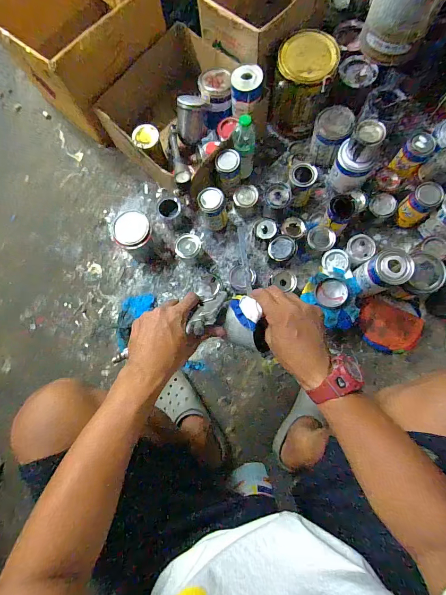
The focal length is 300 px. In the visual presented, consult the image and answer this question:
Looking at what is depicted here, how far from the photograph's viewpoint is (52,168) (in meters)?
0.998

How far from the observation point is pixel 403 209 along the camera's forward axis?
82.1 centimetres

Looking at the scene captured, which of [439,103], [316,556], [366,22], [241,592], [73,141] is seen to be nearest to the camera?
[241,592]

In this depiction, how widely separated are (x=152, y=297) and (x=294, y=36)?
2.578ft

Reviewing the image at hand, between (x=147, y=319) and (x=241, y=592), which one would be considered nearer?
(x=241, y=592)

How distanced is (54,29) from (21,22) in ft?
0.278

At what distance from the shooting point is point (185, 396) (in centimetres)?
78.4

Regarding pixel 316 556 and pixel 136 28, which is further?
pixel 136 28

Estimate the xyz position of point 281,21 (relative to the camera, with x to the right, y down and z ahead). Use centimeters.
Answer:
(14.4, -68.2, 74.4)

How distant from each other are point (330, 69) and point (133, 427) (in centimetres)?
92.7

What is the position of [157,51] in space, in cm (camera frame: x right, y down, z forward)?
(-19.3, -72.3, 88.6)

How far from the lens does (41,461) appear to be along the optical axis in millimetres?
388

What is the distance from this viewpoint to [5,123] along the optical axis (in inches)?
41.19

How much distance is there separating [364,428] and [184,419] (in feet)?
1.526

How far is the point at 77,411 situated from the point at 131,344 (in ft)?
0.370

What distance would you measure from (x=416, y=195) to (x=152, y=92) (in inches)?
32.83

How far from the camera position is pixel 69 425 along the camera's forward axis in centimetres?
40.2

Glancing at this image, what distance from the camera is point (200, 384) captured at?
84.1 centimetres

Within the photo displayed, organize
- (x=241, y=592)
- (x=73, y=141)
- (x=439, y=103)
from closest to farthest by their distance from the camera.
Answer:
(x=241, y=592) → (x=439, y=103) → (x=73, y=141)

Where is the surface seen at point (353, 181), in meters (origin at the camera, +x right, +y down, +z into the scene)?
(0.358, -0.318, 0.826)

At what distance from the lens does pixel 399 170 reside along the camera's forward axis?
83.2 centimetres

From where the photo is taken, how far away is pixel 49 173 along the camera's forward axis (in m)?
0.994

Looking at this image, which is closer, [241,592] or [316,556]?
[241,592]
